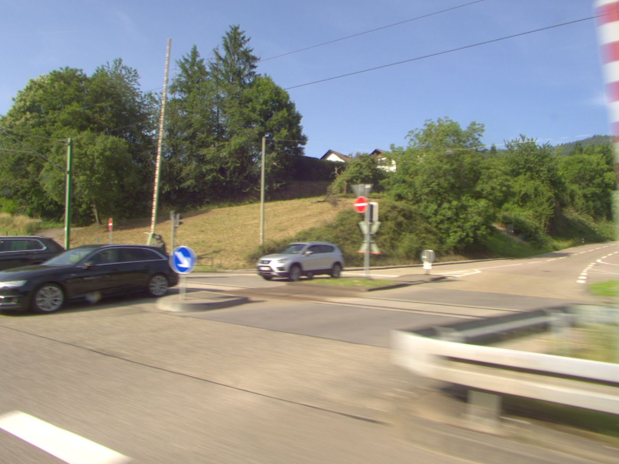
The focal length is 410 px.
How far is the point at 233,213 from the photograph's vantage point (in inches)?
1521

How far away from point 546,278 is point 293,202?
24503 millimetres

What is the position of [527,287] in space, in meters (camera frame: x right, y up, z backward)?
(9.02, -2.23, -17.09)

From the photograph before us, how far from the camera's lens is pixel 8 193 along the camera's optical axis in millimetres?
42627

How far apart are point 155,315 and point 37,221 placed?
132 ft

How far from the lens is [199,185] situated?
45440 millimetres

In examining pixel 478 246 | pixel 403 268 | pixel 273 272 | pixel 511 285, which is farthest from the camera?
pixel 478 246

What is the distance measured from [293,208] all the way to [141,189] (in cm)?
1995

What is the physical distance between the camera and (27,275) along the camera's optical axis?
823cm

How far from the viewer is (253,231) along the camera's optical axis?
107 ft

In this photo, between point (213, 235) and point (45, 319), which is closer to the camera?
point (45, 319)

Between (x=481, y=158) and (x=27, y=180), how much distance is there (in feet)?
154

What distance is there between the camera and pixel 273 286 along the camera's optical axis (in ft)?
45.6

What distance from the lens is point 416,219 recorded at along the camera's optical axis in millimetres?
40222

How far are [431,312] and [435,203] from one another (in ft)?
115

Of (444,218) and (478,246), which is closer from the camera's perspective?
(444,218)

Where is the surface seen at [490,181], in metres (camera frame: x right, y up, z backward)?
(18.40, 4.91, -41.92)

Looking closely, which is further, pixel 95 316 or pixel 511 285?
pixel 511 285

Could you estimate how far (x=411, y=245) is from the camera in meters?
35.3

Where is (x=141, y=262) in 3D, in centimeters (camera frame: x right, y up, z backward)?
(-374, -65, -886)

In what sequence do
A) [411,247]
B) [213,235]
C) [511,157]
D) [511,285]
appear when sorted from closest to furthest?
[511,285]
[213,235]
[411,247]
[511,157]

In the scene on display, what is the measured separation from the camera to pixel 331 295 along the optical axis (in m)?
11.6

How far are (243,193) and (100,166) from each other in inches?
627
